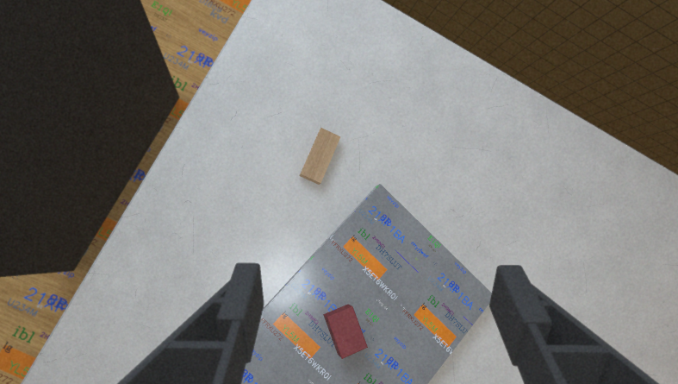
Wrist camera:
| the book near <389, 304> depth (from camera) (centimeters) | 44.5 |
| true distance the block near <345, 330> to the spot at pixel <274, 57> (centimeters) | 28.0 |
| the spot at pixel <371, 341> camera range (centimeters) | 43.7 |
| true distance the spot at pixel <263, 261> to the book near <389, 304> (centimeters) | 13.0 |
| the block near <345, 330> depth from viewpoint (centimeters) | 41.2 |
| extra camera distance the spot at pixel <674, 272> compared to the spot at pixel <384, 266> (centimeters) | 8.4 |
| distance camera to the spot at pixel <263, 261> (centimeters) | 44.0 |
